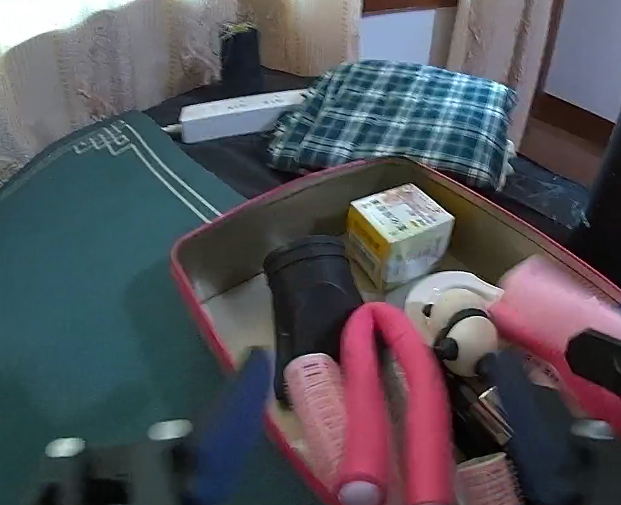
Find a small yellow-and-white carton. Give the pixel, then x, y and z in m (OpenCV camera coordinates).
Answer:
[401, 232], at (0.053, -0.011, 0.222)

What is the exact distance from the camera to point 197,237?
20.9cm

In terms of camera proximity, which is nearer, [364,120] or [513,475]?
[513,475]

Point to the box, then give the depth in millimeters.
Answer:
[198,304], 174 millimeters

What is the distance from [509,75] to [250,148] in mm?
1131

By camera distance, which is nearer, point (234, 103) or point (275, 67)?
point (234, 103)

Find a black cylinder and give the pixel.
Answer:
(312,297)

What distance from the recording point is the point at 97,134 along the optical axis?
0.42m

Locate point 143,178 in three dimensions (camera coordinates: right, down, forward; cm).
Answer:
(-17.0, -7.1, 36.2)

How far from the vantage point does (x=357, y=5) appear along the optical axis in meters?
0.48

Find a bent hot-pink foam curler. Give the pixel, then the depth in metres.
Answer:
(425, 416), 0.135 metres

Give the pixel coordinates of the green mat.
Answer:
[26,278]

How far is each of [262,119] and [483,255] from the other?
0.29 m

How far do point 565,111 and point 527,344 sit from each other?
2606mm

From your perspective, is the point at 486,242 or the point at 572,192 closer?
the point at 486,242

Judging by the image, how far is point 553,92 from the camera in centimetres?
203.8

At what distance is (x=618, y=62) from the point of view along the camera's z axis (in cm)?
158.1

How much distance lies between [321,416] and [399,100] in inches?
11.06

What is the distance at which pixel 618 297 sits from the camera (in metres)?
0.16

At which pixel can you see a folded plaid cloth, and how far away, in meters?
(395, 118), 0.315 meters

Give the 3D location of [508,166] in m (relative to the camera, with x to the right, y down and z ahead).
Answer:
(0.192, -0.085, 0.342)

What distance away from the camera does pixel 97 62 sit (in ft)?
1.34

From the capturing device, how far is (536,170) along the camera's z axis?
13.82 inches
